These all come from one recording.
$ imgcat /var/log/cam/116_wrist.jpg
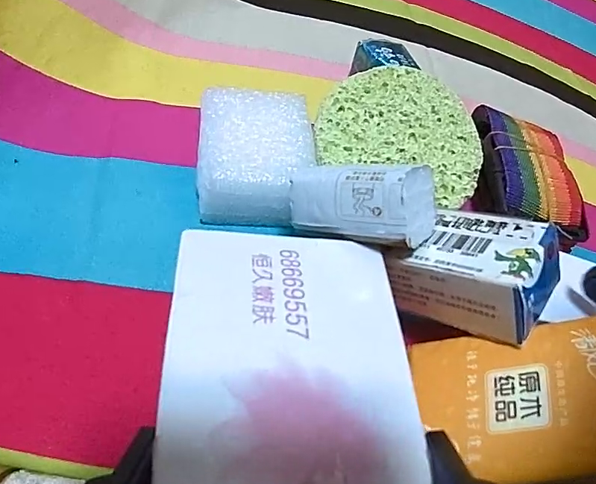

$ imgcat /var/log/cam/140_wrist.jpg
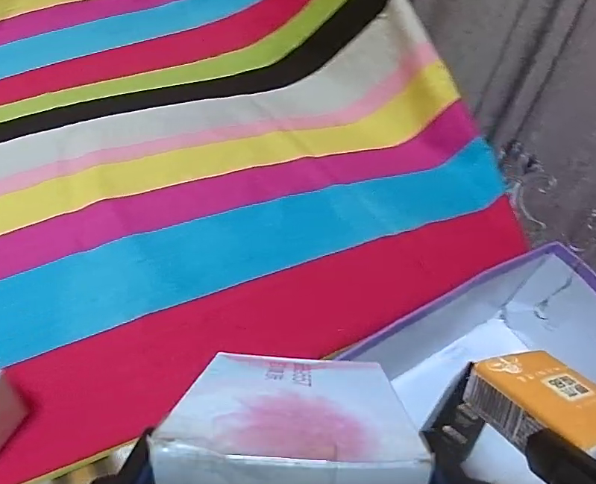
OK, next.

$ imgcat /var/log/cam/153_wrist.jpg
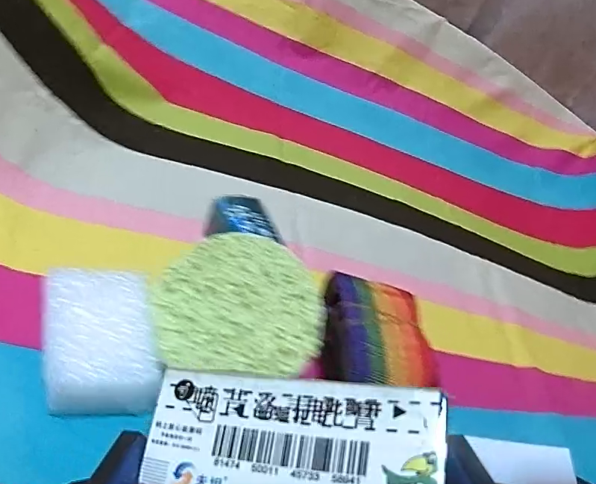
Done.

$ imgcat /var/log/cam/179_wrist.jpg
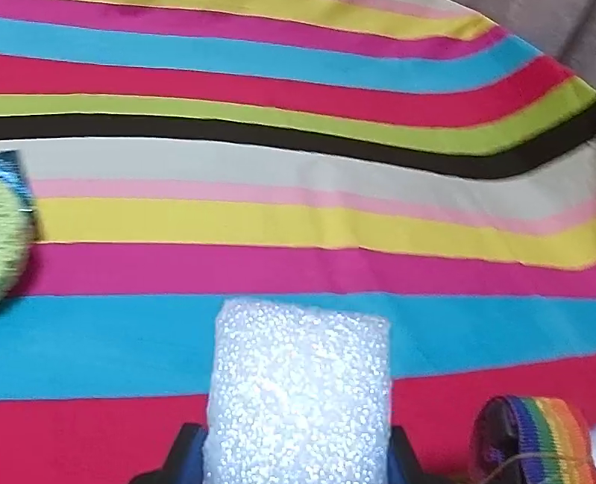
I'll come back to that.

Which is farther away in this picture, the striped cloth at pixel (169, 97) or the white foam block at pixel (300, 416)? The striped cloth.
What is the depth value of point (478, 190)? 48.7 centimetres.
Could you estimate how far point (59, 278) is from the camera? 24.0 centimetres.
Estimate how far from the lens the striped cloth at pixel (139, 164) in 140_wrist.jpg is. 35.0 centimetres.
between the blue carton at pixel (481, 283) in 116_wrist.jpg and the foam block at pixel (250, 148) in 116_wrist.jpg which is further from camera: The foam block.
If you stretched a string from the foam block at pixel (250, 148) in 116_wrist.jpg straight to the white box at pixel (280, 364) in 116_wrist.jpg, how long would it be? 9.9 centimetres.
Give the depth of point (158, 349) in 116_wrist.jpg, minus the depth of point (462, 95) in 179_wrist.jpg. -42.1 centimetres.
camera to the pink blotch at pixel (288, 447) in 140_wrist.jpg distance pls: 9.4 centimetres.
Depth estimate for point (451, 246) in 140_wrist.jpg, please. 35.6 centimetres.
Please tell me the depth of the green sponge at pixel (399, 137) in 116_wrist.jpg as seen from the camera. 20.1 centimetres.
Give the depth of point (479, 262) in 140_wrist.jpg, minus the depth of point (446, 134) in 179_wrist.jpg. -19.1 centimetres.
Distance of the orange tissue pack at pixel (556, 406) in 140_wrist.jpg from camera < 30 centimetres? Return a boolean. True
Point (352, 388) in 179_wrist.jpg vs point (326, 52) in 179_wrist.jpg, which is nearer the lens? Point (352, 388) in 179_wrist.jpg.
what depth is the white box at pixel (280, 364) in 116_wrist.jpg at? 10.8 centimetres.
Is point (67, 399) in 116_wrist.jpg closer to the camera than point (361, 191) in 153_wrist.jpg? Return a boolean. True
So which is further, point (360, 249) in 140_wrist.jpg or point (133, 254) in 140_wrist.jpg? Point (360, 249) in 140_wrist.jpg.
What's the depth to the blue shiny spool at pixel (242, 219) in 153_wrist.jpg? 25.1 centimetres.
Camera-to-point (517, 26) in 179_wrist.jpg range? 59.4 centimetres.
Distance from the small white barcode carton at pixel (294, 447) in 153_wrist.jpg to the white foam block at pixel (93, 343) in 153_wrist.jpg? 10.1 centimetres.
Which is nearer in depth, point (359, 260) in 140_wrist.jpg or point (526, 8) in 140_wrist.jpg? Point (359, 260) in 140_wrist.jpg.
